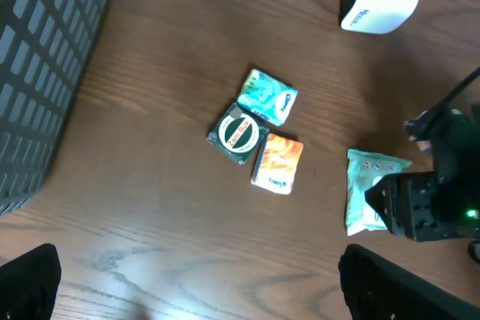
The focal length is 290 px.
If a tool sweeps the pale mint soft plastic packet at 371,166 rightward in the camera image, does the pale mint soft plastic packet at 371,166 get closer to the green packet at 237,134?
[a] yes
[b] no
b

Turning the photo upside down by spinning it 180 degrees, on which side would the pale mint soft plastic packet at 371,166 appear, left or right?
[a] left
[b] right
a

